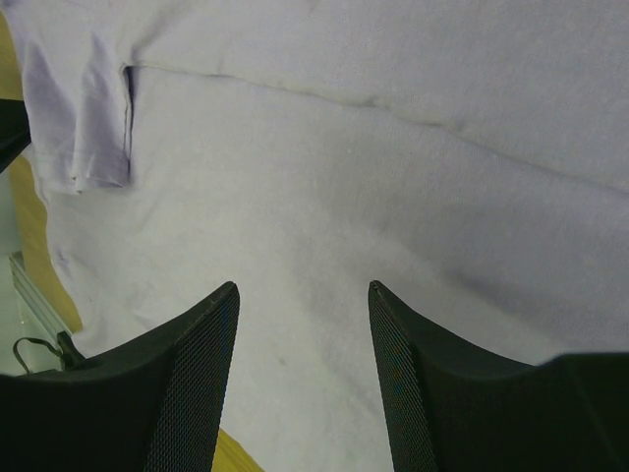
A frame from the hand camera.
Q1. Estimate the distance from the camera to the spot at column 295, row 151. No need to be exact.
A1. about 20 cm

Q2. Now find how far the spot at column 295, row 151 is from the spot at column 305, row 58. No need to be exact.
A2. about 4 cm

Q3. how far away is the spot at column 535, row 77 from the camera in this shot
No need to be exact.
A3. about 12 cm

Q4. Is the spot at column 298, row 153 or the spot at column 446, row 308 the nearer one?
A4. the spot at column 446, row 308

